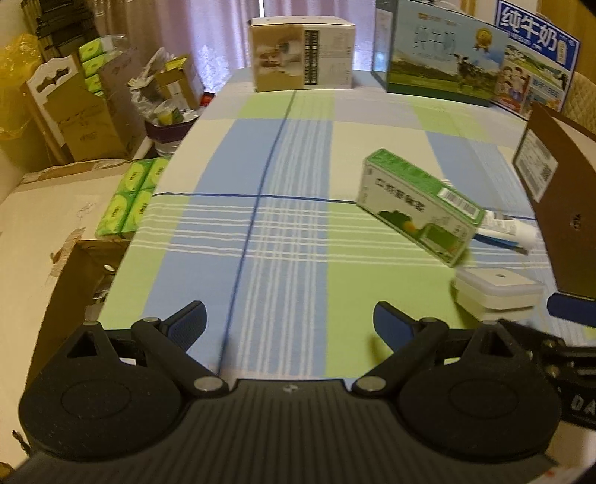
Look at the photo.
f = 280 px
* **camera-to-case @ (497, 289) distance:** 5.8 in
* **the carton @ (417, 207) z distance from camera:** 8.6 in
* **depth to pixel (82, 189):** 30.3 in
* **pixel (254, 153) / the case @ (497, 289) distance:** 11.8 in
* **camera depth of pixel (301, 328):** 7.7 in
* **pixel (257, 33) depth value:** 14.7 in
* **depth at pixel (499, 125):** 16.4 in
